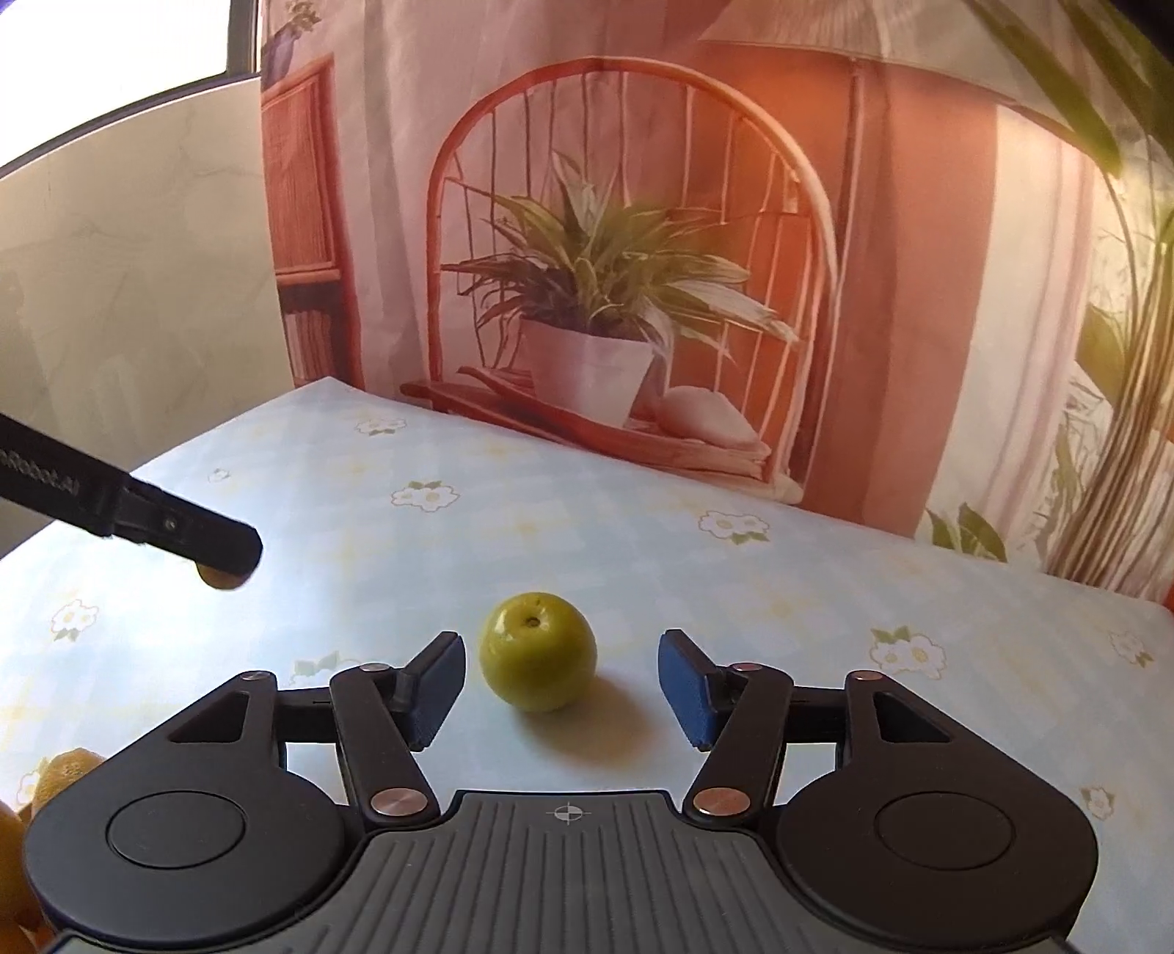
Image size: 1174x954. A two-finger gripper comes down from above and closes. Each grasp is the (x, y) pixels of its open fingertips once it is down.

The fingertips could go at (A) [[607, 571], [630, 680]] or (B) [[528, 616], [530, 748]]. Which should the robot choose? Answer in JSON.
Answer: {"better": "B", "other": "misses"}

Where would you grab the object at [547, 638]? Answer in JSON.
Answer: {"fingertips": [[467, 636], [622, 706]]}

